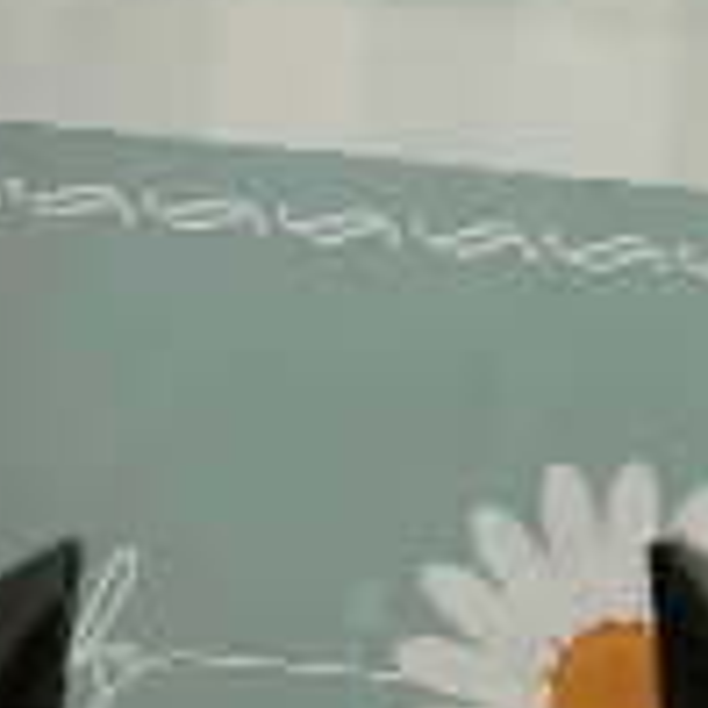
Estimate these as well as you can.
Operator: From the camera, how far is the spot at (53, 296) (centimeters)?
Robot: about 43.4cm
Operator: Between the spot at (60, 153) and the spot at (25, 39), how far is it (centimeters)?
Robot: about 3.2cm
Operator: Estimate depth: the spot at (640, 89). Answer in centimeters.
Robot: about 43.9cm
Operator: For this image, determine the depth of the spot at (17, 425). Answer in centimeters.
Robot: about 43.3cm
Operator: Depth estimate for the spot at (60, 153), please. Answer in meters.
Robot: about 0.434m
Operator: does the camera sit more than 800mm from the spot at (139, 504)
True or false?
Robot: false
